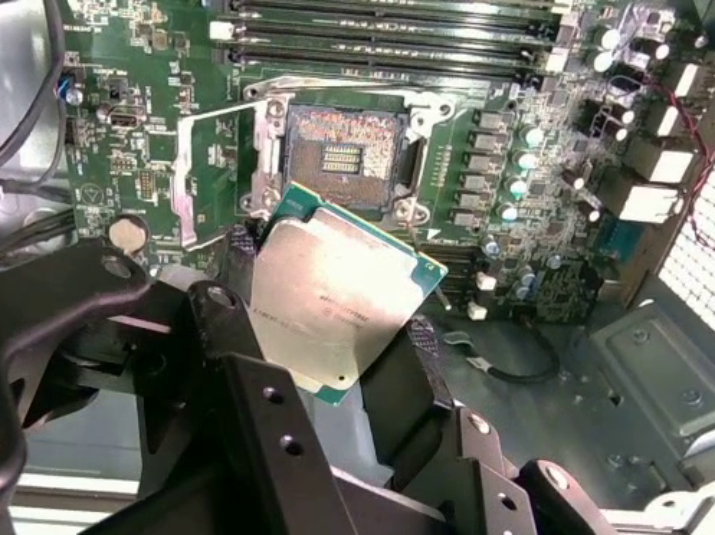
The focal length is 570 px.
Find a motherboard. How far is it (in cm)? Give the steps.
Pixel: (502, 131)
Edge pixels: (69, 158), (695, 158)
Size in the image = 695 - 69 = 626 px
Physical size: about 30.4 cm
Depth = focal length * physical size / size in the image = 570 * 30.4 / 626 = 27.7 cm
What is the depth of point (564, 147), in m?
0.287
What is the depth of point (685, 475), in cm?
22.1
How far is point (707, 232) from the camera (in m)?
0.255
